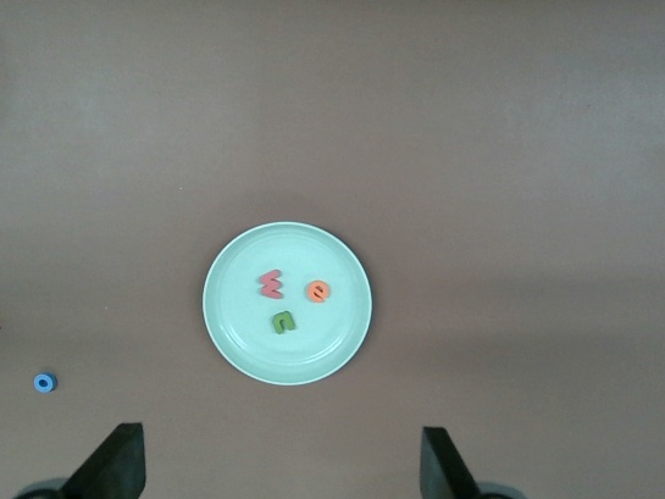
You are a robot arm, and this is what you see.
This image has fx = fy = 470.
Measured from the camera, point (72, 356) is 59 centimetres away.
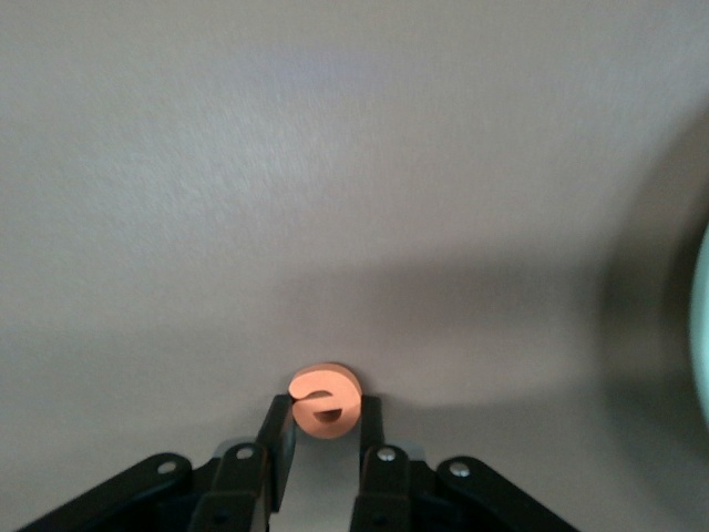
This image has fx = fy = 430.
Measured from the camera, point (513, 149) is 15 centimetres away.
